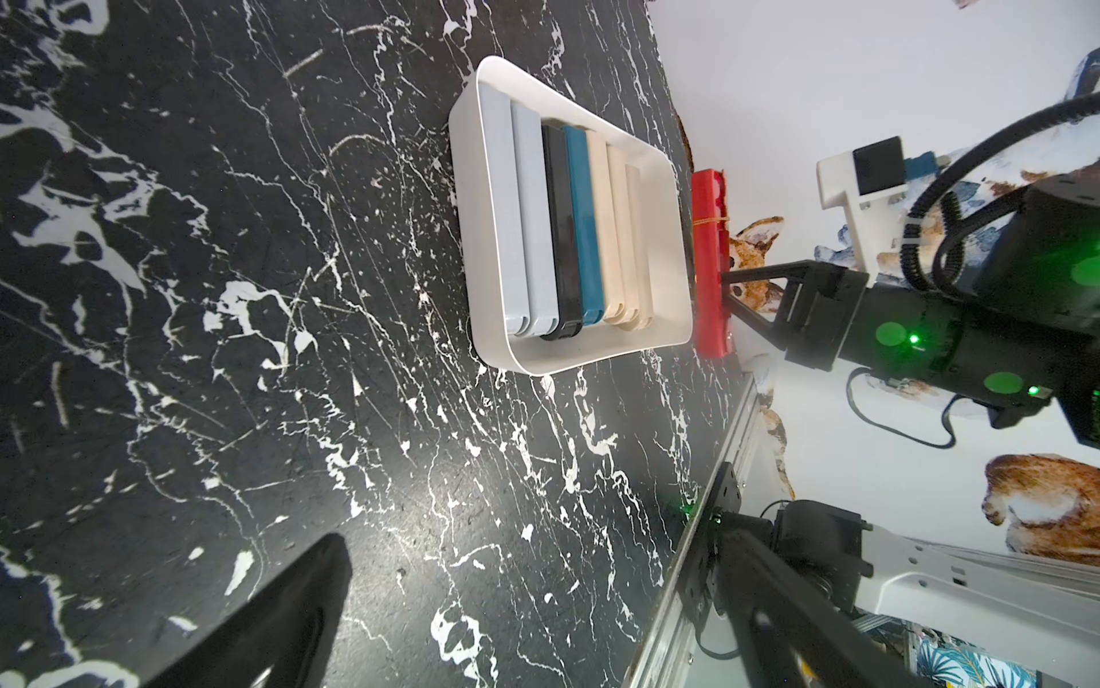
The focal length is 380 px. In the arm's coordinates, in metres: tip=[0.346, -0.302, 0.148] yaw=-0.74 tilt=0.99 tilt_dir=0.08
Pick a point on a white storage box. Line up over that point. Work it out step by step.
White storage box: pixel (666, 276)
Spot straight below the gripper: (336, 486)
Error right in the image ≈ 0.305 m
Error up in the image ≈ 0.167 m
Image right, in the arm's axes = (cos(yaw), sin(yaw)) = (cos(-0.74), sin(-0.74)) = (0.738, -0.674)
Image up, in the arm's axes = (-sin(yaw), cos(yaw)) = (0.674, 0.738)
Move = error right × image right + error up × image up = 0.305 × (0.738, -0.674) + 0.167 × (0.674, 0.738) = (0.338, -0.082) m
New position = tip + move = (0.346, -0.302) + (0.338, -0.082) = (0.684, -0.384) m
Length of the move = √(0.338² + (-0.082)²) = 0.348 m
Lined up before the move (within 0.02 m)? 0.348 ≥ 0.02, so no
